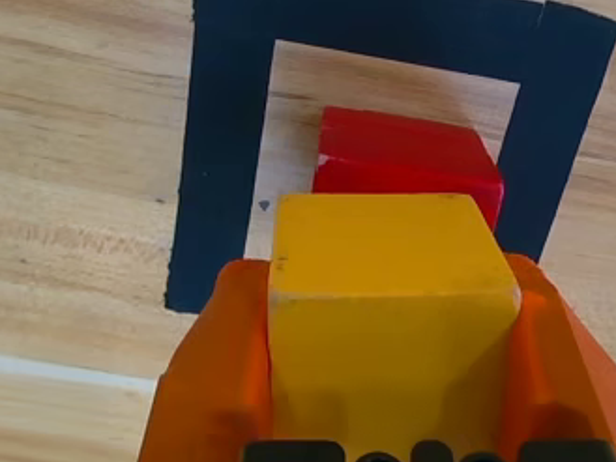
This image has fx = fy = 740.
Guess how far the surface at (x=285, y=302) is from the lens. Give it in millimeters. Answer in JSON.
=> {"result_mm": 116}
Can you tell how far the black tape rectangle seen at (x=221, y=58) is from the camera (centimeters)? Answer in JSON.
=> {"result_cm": 18.5}
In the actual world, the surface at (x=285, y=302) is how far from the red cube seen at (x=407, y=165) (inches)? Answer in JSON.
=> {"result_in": 2.0}
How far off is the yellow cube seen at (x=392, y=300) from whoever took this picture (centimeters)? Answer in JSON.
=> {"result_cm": 11.6}
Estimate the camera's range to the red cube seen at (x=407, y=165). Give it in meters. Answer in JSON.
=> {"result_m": 0.154}
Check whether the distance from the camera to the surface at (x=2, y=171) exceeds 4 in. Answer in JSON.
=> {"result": true}
